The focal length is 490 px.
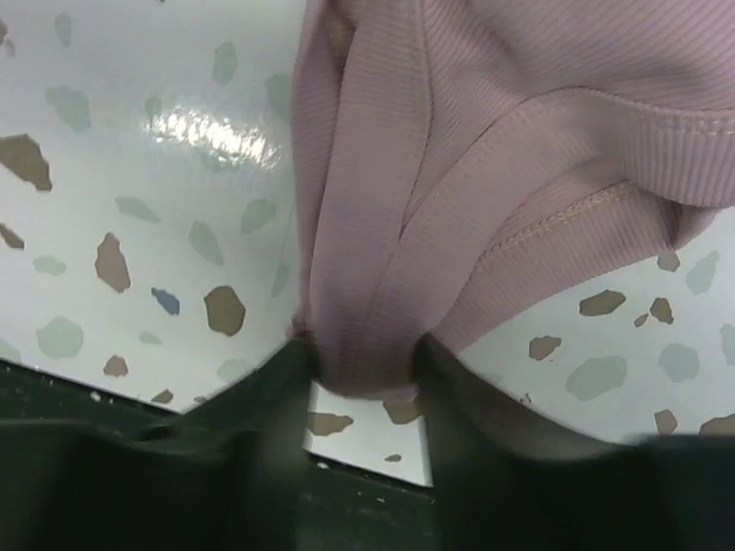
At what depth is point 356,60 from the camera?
120mm

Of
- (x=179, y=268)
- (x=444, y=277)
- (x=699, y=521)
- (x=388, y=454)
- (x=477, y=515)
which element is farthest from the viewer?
(x=388, y=454)

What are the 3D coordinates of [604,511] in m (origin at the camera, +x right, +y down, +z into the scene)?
(0.019, 0.019, 0.038)

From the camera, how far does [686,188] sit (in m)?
0.11

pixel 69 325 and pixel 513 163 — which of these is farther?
pixel 69 325

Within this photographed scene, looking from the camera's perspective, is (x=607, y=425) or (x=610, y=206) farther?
(x=607, y=425)

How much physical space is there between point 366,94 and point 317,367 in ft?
0.25

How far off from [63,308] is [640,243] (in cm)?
18.9

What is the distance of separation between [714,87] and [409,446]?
0.14m

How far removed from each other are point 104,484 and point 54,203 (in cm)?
15.0

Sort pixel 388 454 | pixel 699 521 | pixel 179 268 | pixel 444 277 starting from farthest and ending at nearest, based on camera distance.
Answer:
pixel 388 454, pixel 179 268, pixel 444 277, pixel 699 521

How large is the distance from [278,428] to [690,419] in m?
0.15

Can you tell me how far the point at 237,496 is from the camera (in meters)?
0.07

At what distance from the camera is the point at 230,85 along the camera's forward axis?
13.9 cm

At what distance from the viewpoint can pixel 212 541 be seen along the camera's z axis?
0.06 metres

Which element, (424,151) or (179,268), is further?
(179,268)

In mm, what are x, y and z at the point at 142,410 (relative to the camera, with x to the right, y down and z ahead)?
(-86, 52, 186)

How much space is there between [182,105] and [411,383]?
0.350 ft

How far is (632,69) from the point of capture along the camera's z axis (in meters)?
0.10

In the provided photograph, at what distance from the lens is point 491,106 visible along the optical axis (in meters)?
0.12

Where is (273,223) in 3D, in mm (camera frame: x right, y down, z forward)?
(-29, -16, 154)

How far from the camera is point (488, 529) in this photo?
61mm

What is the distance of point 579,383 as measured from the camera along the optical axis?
164 millimetres
